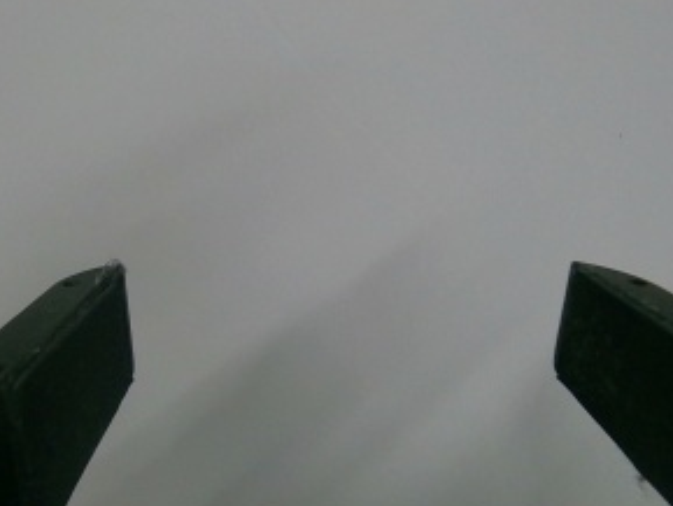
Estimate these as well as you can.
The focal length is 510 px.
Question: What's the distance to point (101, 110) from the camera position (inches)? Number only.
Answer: 7.0

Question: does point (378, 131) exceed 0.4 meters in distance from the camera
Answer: No.

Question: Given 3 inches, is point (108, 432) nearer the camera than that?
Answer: No.

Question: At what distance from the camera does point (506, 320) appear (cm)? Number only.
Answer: 15.1

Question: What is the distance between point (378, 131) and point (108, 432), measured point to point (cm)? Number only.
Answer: 12.9

